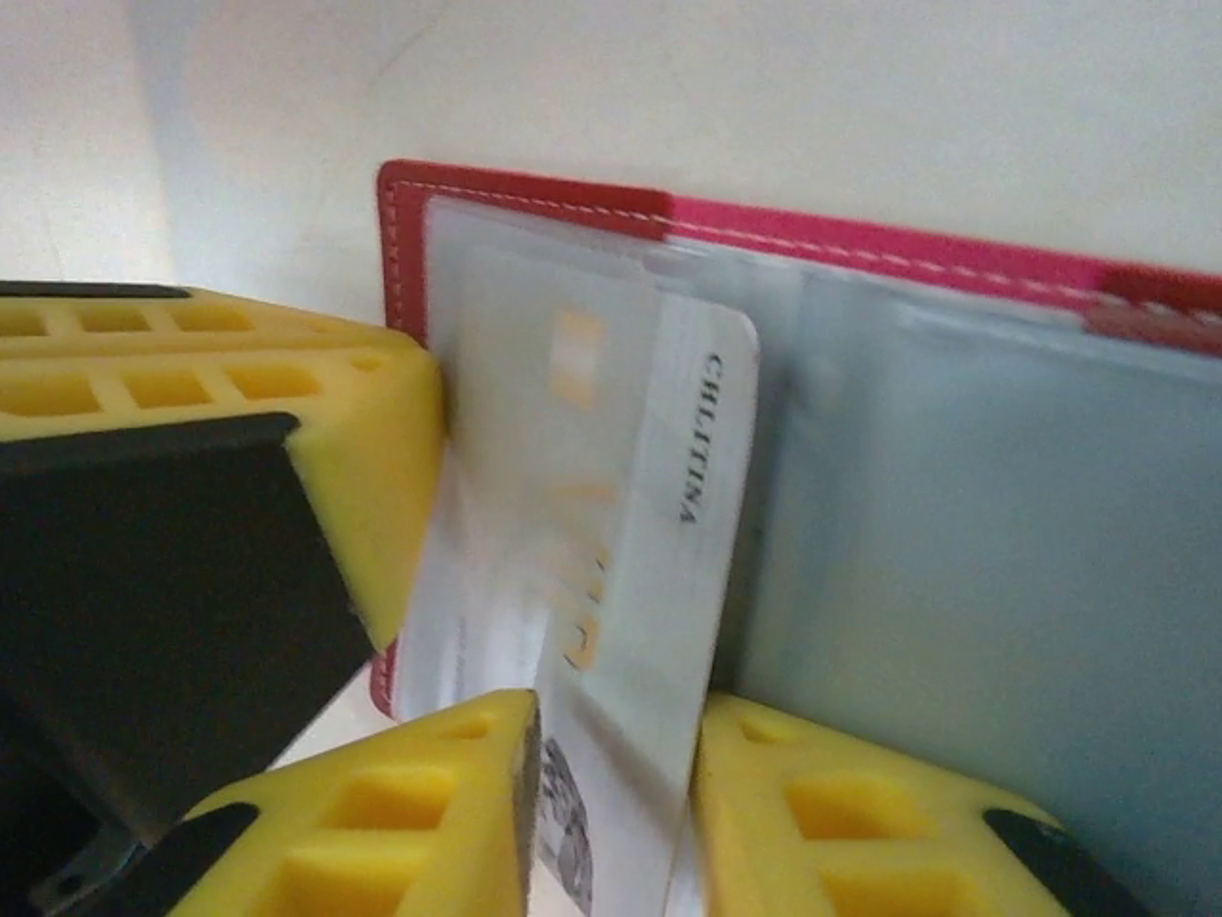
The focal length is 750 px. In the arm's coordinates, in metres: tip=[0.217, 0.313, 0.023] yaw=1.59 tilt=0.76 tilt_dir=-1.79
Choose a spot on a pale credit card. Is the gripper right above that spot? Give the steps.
Pale credit card: at (659, 516)
Where the gripper would land: (618, 726)
Error right in the image ≈ 0.005 m
Error up in the image ≈ 0.029 m
Image right, in the arm's axes = (cos(yaw), sin(yaw)) = (cos(1.59), sin(1.59)) = (-0.019, 1.000)
Image up, in the arm's axes = (-sin(yaw), cos(yaw)) = (-1.000, -0.019)
Move = error right × image right + error up × image up = 0.005 × (-0.019, 1.000) + 0.029 × (-1.000, -0.019) = (-0.029, 0.004) m
Target = tip + move = (0.217, 0.313) + (-0.029, 0.004) = (0.188, 0.317) m
Distance to move = √((-0.029)² + 0.004²) = 0.029 m
Lined up (within 0.02 m)? 0.029 ≥ 0.02, so no
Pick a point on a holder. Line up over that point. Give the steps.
Holder: at (516, 191)
Where the gripper would land: (618, 726)
Error right in the image ≈ -0.030 m
Error up in the image ≈ 0.065 m
Image right, in the arm's axes = (cos(yaw), sin(yaw)) = (cos(1.59), sin(1.59)) = (-0.019, 1.000)
Image up, in the arm's axes = (-sin(yaw), cos(yaw)) = (-1.000, -0.019)
Move = error right × image right + error up × image up = -0.030 × (-0.019, 1.000) + 0.065 × (-1.000, -0.019) = (-0.064, -0.031) m
Target = tip + move = (0.217, 0.313) + (-0.064, -0.031) = (0.153, 0.282) m
Distance to move = √((-0.064)² + (-0.031)²) = 0.071 m
Lined up to begin with (within 0.02 m)? 0.071 ≥ 0.02, so no
